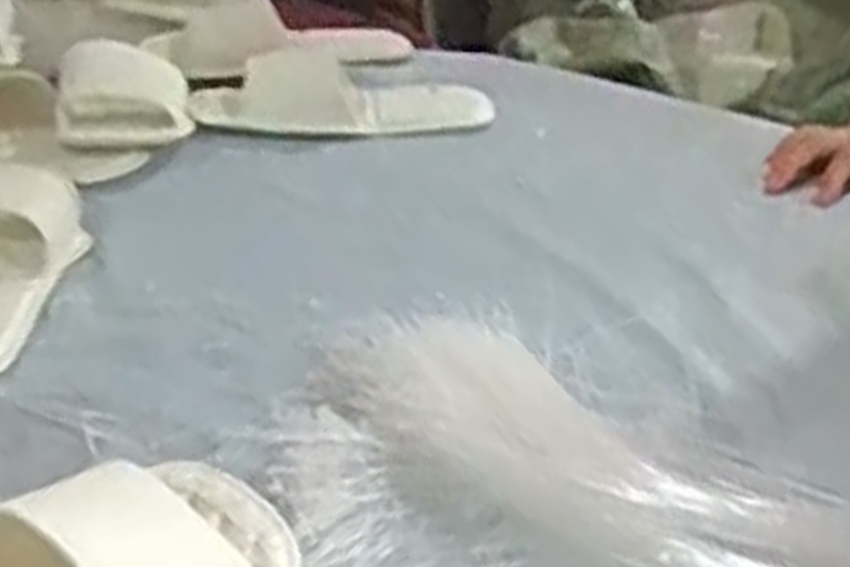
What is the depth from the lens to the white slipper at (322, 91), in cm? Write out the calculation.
Edge pixels: (187, 99), (492, 101)
True size across the line of sight ≈ 24.0 cm
Size in the image = √((492 − 187)² + (101 − 99)²) = 305 px
Focal length ≈ 1270 px
Depth = focal length × true size ÷ size in the image = 1270 × 24.0 ÷ 305 = 99.9 cm
